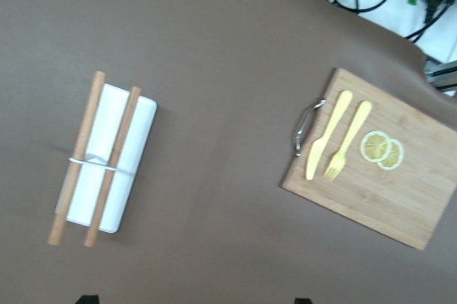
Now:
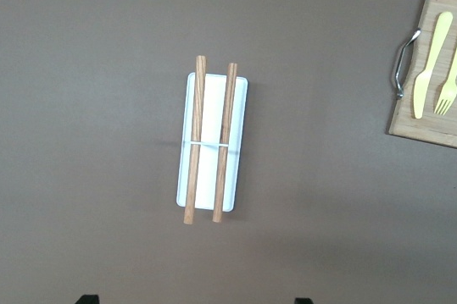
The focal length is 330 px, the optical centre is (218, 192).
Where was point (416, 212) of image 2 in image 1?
[292, 265]
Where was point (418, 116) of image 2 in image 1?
[309, 177]
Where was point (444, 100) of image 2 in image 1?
[333, 168]
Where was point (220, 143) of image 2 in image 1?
[107, 166]
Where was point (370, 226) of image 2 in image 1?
[248, 270]
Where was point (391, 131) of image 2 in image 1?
[284, 186]
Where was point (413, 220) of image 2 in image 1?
[288, 271]
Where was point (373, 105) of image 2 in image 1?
[273, 157]
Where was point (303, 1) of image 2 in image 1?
[227, 41]
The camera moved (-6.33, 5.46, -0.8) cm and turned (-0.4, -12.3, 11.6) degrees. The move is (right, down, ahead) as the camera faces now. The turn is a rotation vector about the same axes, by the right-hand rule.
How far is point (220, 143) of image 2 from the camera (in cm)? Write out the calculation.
Match in image 1: (107, 166)
Lens distortion: small
With the camera's turn undone = (107, 166) rotated by (0.4, 12.3, -11.6) degrees = (178, 180)
Shift in x = 178 − 220 = -42 px
Pixels from centre = 178 − 218 = -40 px
Depth = (focal length × move right − pixels from centre × move ahead) / shift = (330 × (-6.33) − (-40) × (-0.8)) / (-42) = (-2088.9 − 32) / (-42) = -2120.9 / (-42) = 50.5 cm
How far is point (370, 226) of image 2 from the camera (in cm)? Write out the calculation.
Match in image 1: (248, 270)
Lens distortion: small
With the camera's turn undone = (248, 270) rotated by (0.4, 12.3, -11.6) degrees = (337, 256)
Shift in x = 337 − 370 = -33 px
Pixels from centre = 337 − 218 = 119 px
Depth = (focal length × move right − pixels from centre × move ahead) / shift = (330 × (-6.33) − 119 × (-0.8)) / (-33) = (-2088.9 − (-95.2)) / (-33) = -1993.7 / (-33) = 60.4 cm
